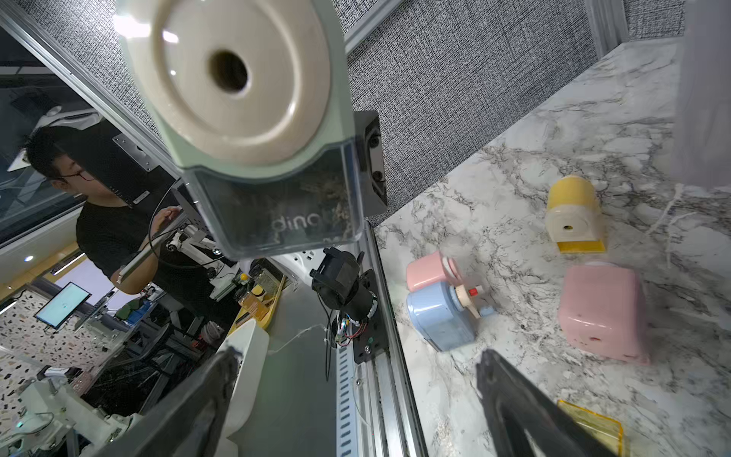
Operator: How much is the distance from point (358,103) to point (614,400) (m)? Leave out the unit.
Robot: 0.665
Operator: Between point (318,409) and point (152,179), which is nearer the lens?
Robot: point (318,409)
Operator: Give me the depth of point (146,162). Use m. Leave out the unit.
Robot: 0.776
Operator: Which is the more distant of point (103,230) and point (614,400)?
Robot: point (103,230)
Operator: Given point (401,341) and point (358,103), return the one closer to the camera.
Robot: point (401,341)
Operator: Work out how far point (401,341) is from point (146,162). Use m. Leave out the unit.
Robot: 0.869
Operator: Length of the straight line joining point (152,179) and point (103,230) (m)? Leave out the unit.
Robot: 0.287
